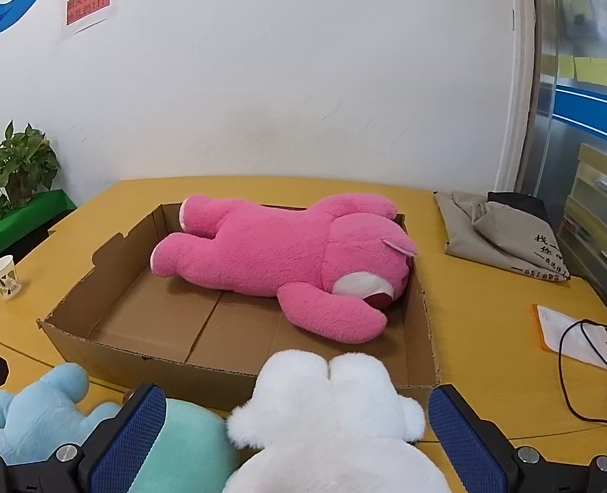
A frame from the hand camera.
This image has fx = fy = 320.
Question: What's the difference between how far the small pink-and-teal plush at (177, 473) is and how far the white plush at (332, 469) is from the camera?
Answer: about 2.5 cm

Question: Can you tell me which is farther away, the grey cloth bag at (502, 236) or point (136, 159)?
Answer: point (136, 159)

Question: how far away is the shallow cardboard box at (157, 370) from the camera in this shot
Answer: about 25.8 cm

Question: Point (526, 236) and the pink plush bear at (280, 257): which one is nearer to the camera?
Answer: the pink plush bear at (280, 257)

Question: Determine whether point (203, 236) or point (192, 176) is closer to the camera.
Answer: point (203, 236)

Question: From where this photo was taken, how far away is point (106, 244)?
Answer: about 41.5 cm

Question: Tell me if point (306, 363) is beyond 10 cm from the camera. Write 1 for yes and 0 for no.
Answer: 1

